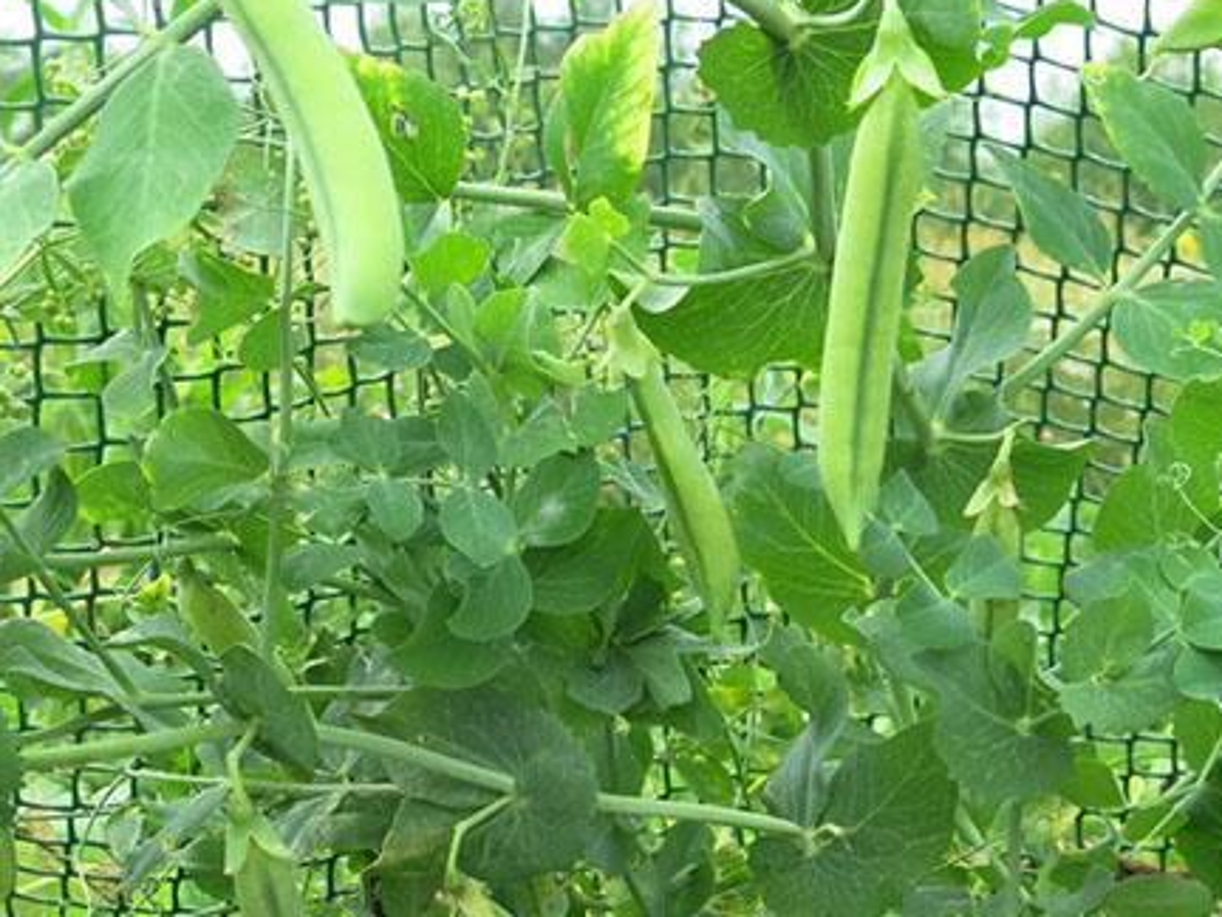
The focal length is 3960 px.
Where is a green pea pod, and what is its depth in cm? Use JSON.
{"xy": [866, 301], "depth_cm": 67.9}
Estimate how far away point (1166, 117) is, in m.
0.839
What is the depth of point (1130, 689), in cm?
77.0
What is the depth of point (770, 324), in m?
0.786
